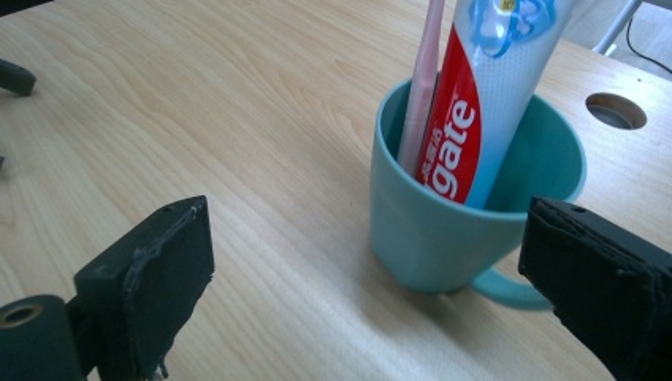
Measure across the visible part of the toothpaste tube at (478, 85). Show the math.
True span ≈ 3.7 cm
Edge pixels: (443, 69), (525, 106)
Apparent span = √((525 − 443)² + (106 − 69)²) = 90 px
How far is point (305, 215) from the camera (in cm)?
23.7
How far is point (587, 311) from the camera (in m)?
0.072
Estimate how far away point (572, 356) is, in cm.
18.7
